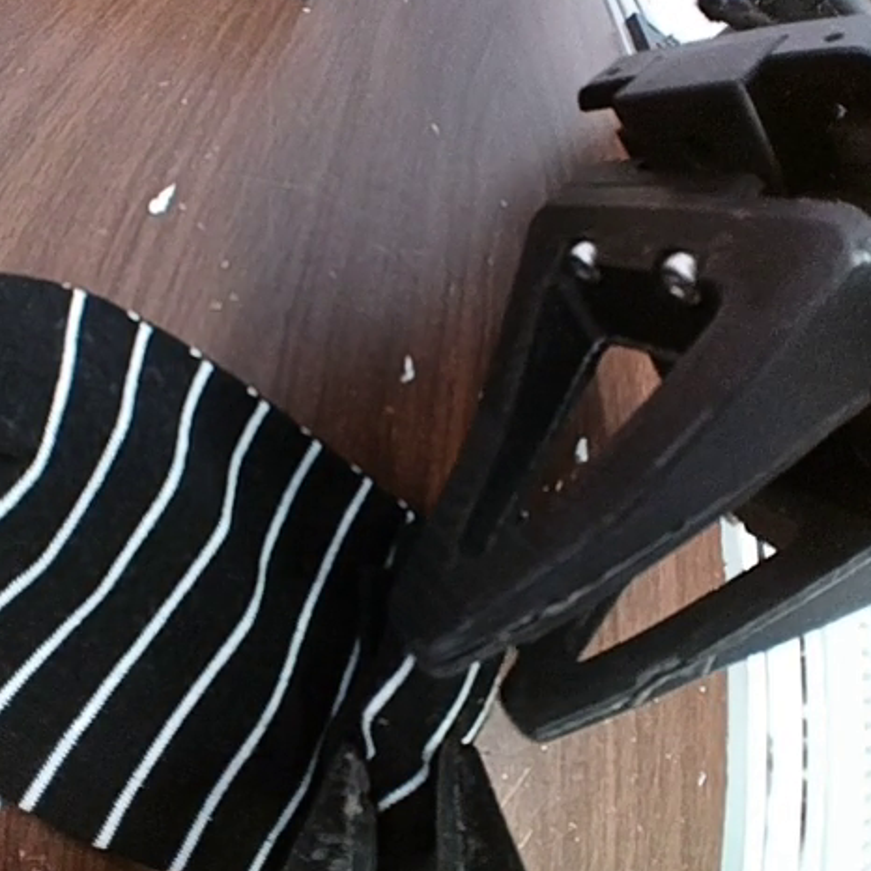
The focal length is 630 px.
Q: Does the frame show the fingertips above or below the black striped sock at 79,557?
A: In the frame, the fingertips are below the black striped sock at 79,557.
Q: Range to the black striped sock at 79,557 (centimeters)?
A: About 8.7 centimetres from the camera.
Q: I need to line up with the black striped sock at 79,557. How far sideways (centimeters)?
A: Should be 5.0 centimetres left.
